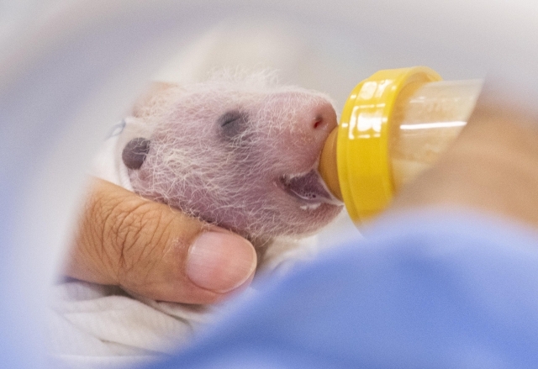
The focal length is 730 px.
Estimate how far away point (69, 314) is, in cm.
23.9
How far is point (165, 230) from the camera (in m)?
0.235
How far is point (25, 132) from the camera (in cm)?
25.3
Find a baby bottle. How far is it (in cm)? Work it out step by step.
Position in the image: (392, 134)
Opposite edges: (333, 192), (479, 80)
Span in the image = sqrt((479 - 333)**2 + (192 - 80)**2) = 184 px
True span ~ 4.9 cm
Distance from the camera = focal length * true span / span in the image = 730 * 4.9 / 184 = 19.4 cm
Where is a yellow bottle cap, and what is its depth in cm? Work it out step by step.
Position in the image: (371, 139)
Opposite edges: (351, 218), (390, 70)
Span in the image = sqrt((390 - 351)**2 + (218 - 70)**2) = 153 px
True span ~ 4.0 cm
Distance from the camera = focal length * true span / span in the image = 730 * 4.0 / 153 = 19.1 cm
